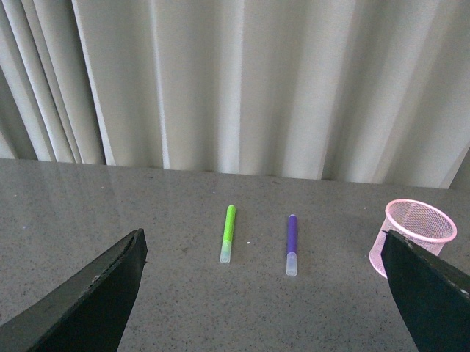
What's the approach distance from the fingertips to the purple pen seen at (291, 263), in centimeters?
~24.4 centimeters
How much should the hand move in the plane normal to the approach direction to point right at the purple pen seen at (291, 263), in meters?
0.077 meters right and 0.263 meters down
